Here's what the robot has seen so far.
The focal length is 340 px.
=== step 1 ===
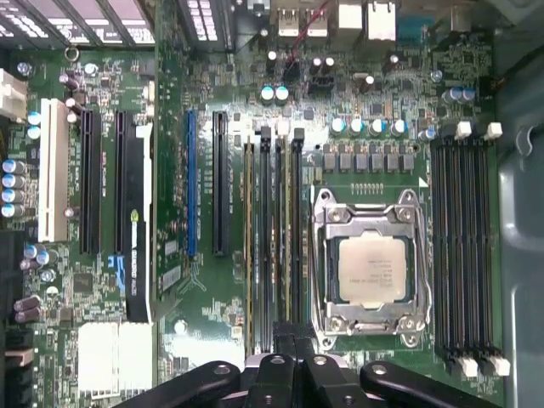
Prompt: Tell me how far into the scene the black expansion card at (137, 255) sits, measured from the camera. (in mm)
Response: I'd estimate 146 mm.

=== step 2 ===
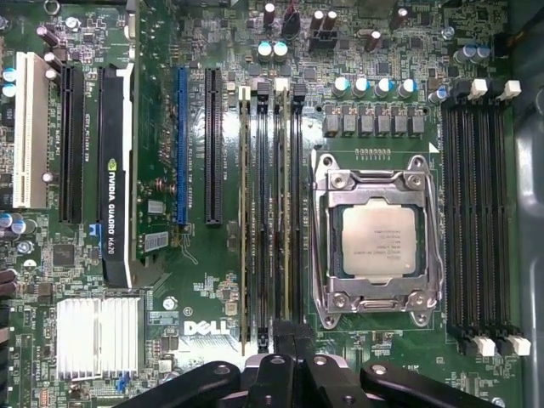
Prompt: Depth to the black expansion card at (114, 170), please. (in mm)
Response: About 128 mm.

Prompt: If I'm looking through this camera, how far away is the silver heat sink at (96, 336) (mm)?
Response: About 183 mm.

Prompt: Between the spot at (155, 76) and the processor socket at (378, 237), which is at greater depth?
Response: The processor socket at (378, 237) sits farther back.

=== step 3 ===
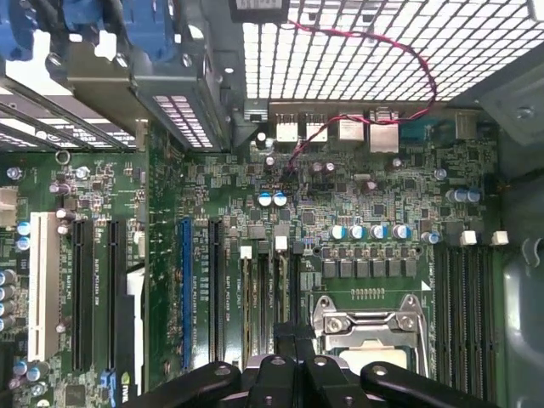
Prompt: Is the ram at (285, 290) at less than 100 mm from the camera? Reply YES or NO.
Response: NO

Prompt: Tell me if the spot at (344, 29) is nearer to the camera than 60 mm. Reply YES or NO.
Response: NO

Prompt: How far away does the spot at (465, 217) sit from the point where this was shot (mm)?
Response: 220 mm or so.

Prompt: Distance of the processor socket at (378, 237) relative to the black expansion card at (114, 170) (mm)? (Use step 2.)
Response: Straight line: 143 mm.

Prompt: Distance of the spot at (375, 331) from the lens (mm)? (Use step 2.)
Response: About 199 mm.

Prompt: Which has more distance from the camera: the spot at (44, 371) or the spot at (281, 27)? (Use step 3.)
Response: The spot at (44, 371) is the farther one.

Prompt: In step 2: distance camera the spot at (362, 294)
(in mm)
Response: The camera is 194 mm from the spot at (362, 294).

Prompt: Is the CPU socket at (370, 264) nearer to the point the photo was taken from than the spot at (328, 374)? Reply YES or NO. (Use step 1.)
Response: NO

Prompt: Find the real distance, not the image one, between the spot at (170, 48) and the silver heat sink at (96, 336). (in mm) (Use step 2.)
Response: Looks like 159 mm.

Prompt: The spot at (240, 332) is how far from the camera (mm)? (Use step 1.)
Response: 214 mm.

